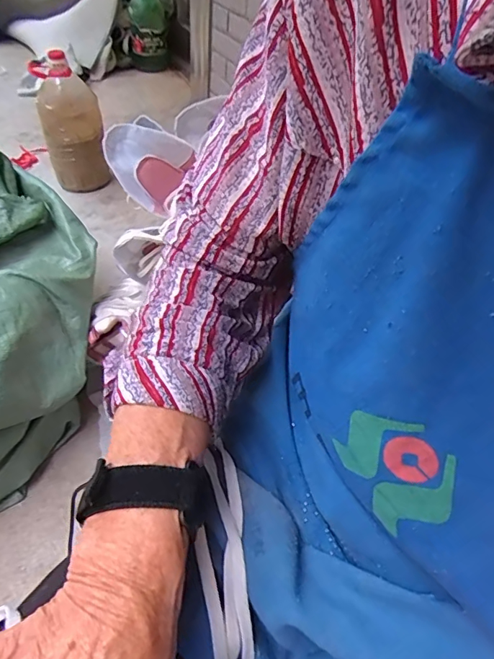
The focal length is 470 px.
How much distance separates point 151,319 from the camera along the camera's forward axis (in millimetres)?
287

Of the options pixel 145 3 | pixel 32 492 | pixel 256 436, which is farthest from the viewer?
pixel 145 3

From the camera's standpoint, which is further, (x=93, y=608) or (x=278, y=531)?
(x=278, y=531)

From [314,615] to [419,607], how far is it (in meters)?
0.061

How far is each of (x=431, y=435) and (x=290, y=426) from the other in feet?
0.445

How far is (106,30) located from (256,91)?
2.342m

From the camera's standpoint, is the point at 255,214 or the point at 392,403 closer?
the point at 392,403

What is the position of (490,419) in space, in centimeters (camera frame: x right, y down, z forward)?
(10.4, 3.9, 20.1)

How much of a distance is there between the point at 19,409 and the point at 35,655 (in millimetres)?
489

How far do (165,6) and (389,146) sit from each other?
2452 mm

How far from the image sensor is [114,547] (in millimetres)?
223

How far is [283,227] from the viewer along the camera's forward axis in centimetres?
26.6

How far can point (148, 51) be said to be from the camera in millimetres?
2195

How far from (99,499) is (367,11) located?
0.247 meters

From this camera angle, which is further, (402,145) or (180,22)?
(180,22)

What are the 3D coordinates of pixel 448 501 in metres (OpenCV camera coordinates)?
(0.096, 0.082, 0.224)

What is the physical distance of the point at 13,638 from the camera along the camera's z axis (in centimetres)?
20.7

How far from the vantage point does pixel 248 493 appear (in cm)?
31.9

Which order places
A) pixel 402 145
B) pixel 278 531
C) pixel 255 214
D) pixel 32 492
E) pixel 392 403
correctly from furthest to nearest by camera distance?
pixel 32 492 → pixel 278 531 → pixel 255 214 → pixel 392 403 → pixel 402 145

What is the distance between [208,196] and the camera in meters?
0.284

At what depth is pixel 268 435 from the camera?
34.6 cm

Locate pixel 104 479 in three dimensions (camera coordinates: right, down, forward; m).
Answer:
(-0.072, 0.075, 0.236)

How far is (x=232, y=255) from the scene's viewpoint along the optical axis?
11.60 inches
